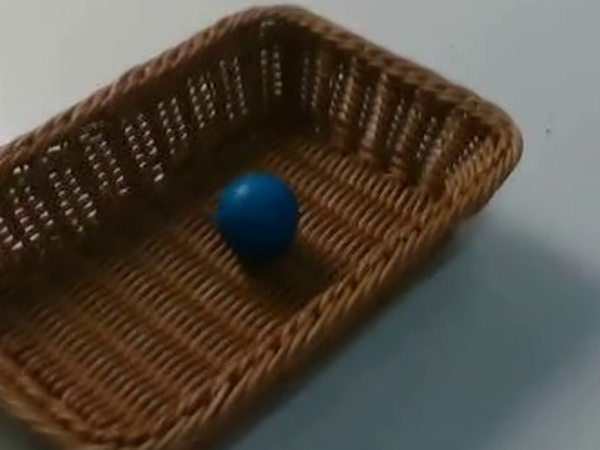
The depth at the ball seen at (260, 215) is 54.8cm.
From where the picture was taken, the basket seen at (67, 414) is about 42.8cm away.
The depth of the surface at (399, 77) is 60.8cm.
The distance between the lens and the surface at (180, 440) is 42.4cm.
In camera coordinates, the surface at (174, 202) has a depth of 60.7cm.
In camera coordinates, the surface at (470, 269) has a depth of 58.6cm.
In this image, the depth of the surface at (488, 176) is roughly 54.4cm.
The depth at the surface at (474, 204) is 53.8cm.
